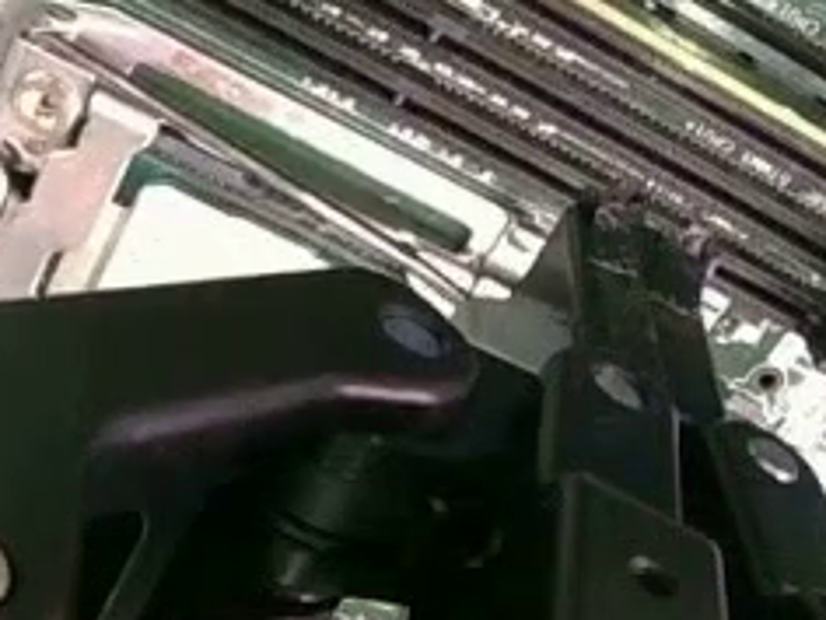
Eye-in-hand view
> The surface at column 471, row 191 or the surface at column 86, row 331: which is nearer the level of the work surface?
The surface at column 471, row 191.
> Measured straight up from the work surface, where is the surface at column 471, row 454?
88 mm.
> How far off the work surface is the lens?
182 mm.
